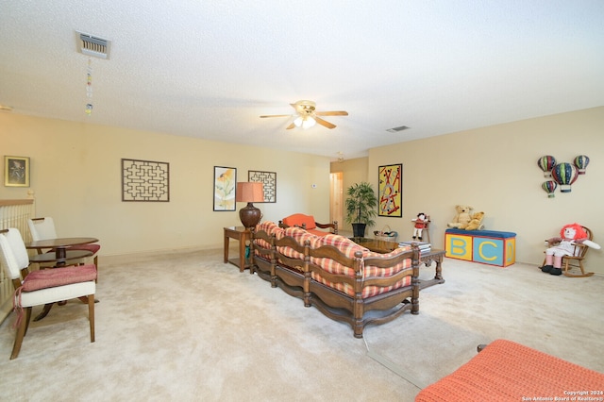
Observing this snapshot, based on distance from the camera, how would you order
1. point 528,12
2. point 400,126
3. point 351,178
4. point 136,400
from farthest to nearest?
point 351,178
point 400,126
point 528,12
point 136,400

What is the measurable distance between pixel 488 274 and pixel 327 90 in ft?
12.0

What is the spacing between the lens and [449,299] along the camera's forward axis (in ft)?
9.84

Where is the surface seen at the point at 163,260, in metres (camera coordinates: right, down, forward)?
(-2.58, 1.12, 4.88)

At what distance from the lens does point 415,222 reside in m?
5.93

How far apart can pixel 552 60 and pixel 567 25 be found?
2.13 feet

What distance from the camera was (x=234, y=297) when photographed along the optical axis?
3.03 metres

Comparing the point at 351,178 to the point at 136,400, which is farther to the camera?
the point at 351,178

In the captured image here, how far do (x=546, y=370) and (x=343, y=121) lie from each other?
420cm

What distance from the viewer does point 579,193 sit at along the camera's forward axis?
4082 millimetres

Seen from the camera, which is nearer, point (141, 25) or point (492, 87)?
point (141, 25)

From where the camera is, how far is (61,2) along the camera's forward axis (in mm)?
1895

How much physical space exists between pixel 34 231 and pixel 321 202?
6.39 metres

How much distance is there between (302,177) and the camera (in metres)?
7.76

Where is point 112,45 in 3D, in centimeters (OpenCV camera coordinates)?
(-174, -143, 240)

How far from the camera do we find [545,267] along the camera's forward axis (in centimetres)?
404

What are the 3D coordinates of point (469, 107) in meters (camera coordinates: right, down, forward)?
(2.54, -1.42, 3.96)

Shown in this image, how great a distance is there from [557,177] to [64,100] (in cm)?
761

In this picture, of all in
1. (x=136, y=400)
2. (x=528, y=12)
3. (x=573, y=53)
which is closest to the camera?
(x=136, y=400)

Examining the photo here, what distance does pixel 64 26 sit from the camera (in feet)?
7.08

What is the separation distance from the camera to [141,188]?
5.36 metres

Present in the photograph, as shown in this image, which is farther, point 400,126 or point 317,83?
point 400,126

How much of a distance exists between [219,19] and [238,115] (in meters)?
2.33
